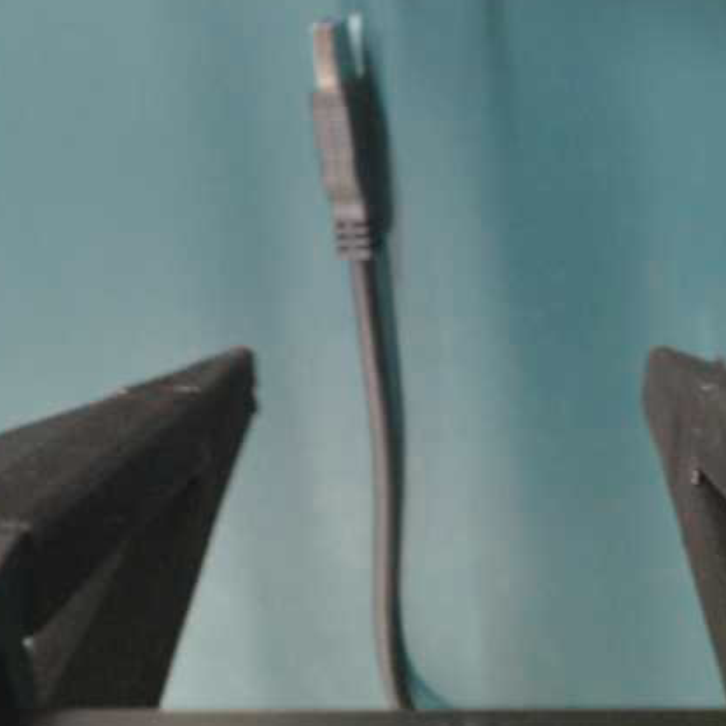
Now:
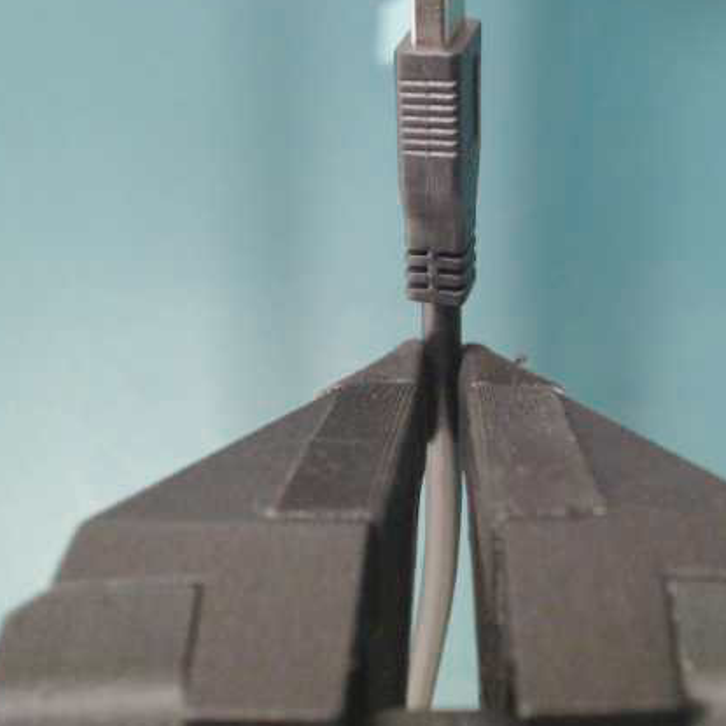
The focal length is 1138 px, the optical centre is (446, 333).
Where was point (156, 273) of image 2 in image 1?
[159, 325]
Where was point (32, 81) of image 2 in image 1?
[13, 130]
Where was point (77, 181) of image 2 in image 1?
[69, 232]
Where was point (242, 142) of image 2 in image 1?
[237, 176]
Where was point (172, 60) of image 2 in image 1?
[156, 94]
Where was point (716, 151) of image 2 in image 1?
out of view
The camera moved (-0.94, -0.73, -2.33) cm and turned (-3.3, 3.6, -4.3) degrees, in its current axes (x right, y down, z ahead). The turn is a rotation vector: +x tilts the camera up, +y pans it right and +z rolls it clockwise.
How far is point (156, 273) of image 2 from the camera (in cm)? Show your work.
Match in image 1: (159, 325)
Lens distortion: small
With the camera's turn undone = (159, 325) rotated by (3.3, -3.6, 4.3) degrees = (85, 234)
Disparity in x = 85 - 156 = -71 px
Pixels from centre = 85 - 446 = -361 px
Depth = (focal length * move right - pixels from centre * move ahead) / disparity = (1138 * (-0.94) - (-361) * (-2.33)) / (-71) = (-1069.72 - 841.13) / (-71) = -1910.85 / (-71) = 26.9 cm
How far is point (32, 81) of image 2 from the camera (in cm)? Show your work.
Match in image 1: (13, 130)
Lens distortion: small
With the camera's turn undone = (13, 130) rotated by (3.3, -3.6, 4.3) degrees = (-57, 19)
Disparity in x = -57 - 32 = -89 px
Pixels from centre = -57 - 446 = -503 px
Depth = (focal length * move right - pixels from centre * move ahead) / disparity = (1138 * (-0.94) - (-503) * (-2.33)) / (-89) = (-1069.72 - 1171.99) / (-89) = -2241.71 / (-89) = 25.2 cm
